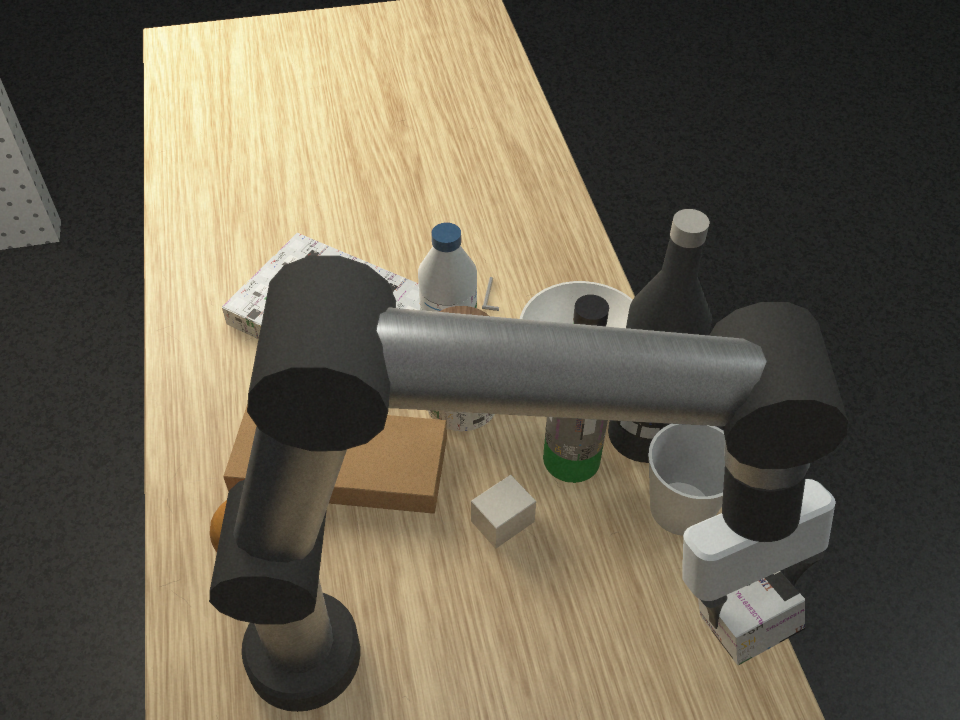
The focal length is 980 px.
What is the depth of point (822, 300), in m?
2.351
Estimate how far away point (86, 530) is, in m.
1.937
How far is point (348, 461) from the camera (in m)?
0.985
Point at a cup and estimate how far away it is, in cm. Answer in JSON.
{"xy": [688, 473], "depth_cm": 99.4}
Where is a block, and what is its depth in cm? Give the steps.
Pixel: (503, 511)
Endpoints: (477, 528), (528, 493)
Apparent size = √((528 - 477)² + (528 - 493)²) = 62 px
Physical size ≈ 6.1 cm
Distance from the camera = focal length · physical size / apparent size = 980 · 6.1 / 62 = 96.4 cm
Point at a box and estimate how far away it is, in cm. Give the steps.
Pixel: (758, 617)
Endpoints: (714, 634), (796, 589)
Apparent size = √((796 - 714)² + (634 - 589)²) = 94 px
Physical size ≈ 7.7 cm
Distance from the camera = focal length · physical size / apparent size = 980 · 7.7 / 94 = 80.3 cm
